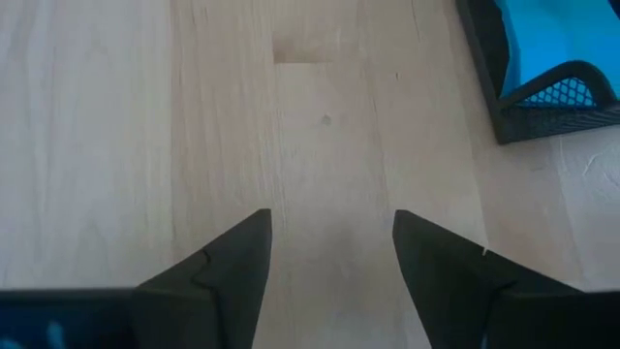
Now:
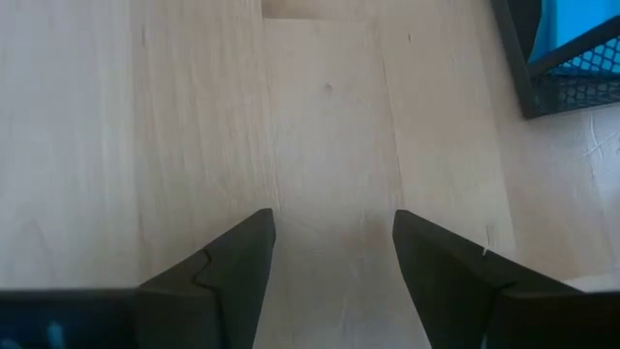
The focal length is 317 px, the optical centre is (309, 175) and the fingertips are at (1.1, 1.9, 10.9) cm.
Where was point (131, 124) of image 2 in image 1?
[169, 148]
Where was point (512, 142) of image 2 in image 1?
[488, 166]
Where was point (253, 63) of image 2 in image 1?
[265, 99]
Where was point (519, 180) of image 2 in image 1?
[494, 198]
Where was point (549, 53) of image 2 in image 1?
[515, 90]
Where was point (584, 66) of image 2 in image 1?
[547, 98]
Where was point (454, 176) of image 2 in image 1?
[435, 194]
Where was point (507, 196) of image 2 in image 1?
[482, 212]
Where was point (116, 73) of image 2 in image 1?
[159, 107]
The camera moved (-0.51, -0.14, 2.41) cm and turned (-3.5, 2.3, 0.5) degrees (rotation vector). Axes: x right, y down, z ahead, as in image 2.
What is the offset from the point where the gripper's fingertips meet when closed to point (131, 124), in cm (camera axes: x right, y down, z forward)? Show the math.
In image 1: (169, 148)
Lens distortion: small
With the camera's turn undone = (169, 148) rotated by (3.5, -2.3, -0.5) degrees = (152, 129)
Disparity in x = 152 - 131 = 21 px
Pixels from centre = 152 - 309 = -157 px
Depth = (focal length · move right - pixels from centre · move ahead) / disparity = (317 · (-0.51) - (-157) · 2.41) / 21 = (-161.67 - (-378.37)) / 21 = 216.7 / 21 = 10.3 cm
Right of the camera = (x - centre x) · depth / focal length = (131 - 309) · 10.3 / 317 = -5.8 cm
Down from the camera = (y - centre y) · depth / focal length = (124 - 175) · 10.3 / 317 = -1.7 cm
From the fingertips = (right, down, depth) - fingertips = (-5.8, -1.7, 10.3) - (1.1, 1.9, 10.9) = (-6.9, -3.6, -0.6) cm
Between the fingers? no
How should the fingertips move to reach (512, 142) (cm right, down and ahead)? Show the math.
In image 1: (488, 166)
Lens distortion: small
With the camera's turn undone = (488, 166) rotated by (3.5, -2.3, -0.5) degrees = (472, 145)
Disparity in x = 472 - 512 = -40 px
Pixels from centre = 472 - 309 = 163 px
Depth = (focal length · move right - pixels from centre · move ahead) / disparity = (317 · (-0.51) - 163 · 2.41) / (-40) = (-161.67 - 392.83) / (-40) = -554.5 / (-40) = 13.9 cm
Right of the camera ≈ 9.1 cm
Down from the camera ≈ -1.4 cm
From the fingertips = (right, down, depth) - fingertips = (9.1, -1.4, 13.9) - (1.1, 1.9, 10.9) = (8.0, -3.3, 3.0) cm
Between the fingers? no
